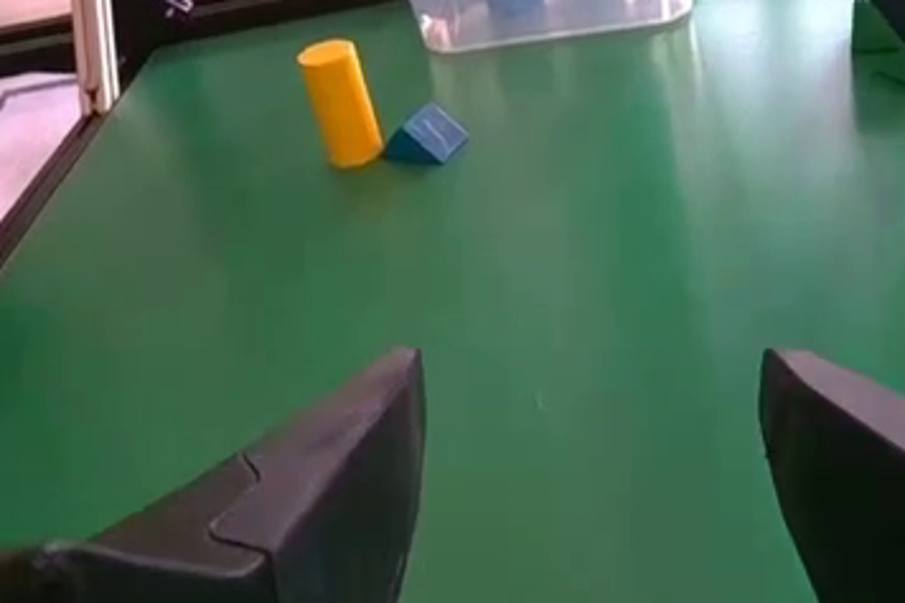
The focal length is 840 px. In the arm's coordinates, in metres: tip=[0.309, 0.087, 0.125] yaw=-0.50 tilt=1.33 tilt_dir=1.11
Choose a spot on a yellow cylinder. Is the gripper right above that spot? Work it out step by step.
Yellow cylinder: at (331, 62)
Spot straight below the gripper: below the image
Offset right in the image ≈ -0.123 m
Offset up in the image ≈ 0.317 m
Image right, in the arm's axes = (cos(yaw), sin(yaw)) = (cos(-0.50), sin(-0.50)) = (0.878, -0.479)
Image up, in the arm's axes = (-sin(yaw), cos(yaw)) = (0.479, 0.878)
Move = offset right * image right + offset up * image up = -0.123 * (0.878, -0.479) + 0.317 * (0.479, 0.878) = (0.044, 0.337) m
Target = tip + move = (0.309, 0.087) + (0.044, 0.337) = (0.353, 0.424) m
Length of the move = sqrt(0.044^2 + 0.337^2) = 0.340 m
Lined up (within 0.02 m)? 0.340 >= 0.02, so no
